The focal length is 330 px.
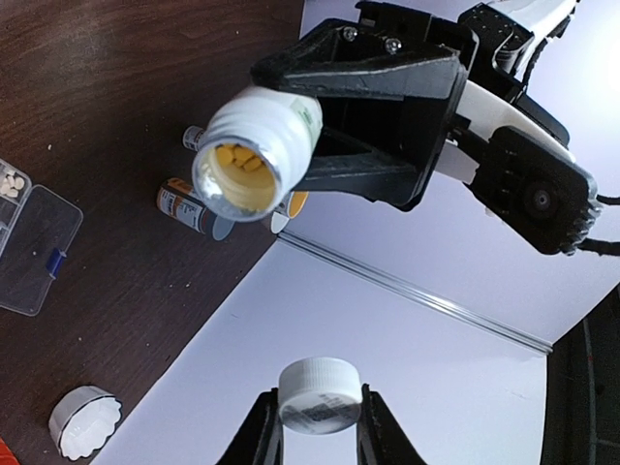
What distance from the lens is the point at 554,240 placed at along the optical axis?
0.100 meters

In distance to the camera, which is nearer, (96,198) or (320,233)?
(96,198)

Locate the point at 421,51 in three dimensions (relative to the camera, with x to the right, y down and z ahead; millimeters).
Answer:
(41, -67, 107)

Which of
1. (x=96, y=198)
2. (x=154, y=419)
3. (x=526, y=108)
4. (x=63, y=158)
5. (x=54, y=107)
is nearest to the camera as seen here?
(x=526, y=108)

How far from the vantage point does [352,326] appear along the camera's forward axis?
82.5cm

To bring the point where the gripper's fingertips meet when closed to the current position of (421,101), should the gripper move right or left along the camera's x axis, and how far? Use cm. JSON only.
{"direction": "right", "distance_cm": 4.5}

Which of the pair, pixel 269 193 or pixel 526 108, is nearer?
pixel 269 193

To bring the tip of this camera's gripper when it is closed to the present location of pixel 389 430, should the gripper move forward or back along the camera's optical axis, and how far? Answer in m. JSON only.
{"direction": "back", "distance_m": 0.026}

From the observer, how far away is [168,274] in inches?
20.41

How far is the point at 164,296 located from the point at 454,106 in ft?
1.775

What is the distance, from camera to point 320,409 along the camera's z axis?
79 millimetres

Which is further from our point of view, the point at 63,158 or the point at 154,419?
the point at 154,419

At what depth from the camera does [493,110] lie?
13.3 cm

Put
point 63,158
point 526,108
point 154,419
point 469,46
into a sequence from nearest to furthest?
point 469,46, point 526,108, point 63,158, point 154,419

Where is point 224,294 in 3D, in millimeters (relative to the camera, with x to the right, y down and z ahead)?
(-218, 155, 764)

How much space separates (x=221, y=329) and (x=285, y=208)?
0.366 m

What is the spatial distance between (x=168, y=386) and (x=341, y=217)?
24.04 inches

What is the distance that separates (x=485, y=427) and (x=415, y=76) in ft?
2.857

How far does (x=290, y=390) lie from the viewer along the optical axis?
0.262 ft

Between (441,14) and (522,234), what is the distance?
57.5cm

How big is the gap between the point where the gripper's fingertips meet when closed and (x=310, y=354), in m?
0.700

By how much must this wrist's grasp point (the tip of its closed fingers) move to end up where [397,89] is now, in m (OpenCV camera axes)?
(0.027, -0.103, 0.013)

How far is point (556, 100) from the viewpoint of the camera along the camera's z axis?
482 mm

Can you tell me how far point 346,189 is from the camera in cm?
12.4

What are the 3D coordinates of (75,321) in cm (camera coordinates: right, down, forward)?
(-31.4, 11.9, 34.0)

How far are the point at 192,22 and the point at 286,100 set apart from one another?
35.9 cm

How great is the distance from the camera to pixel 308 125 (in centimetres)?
8.8
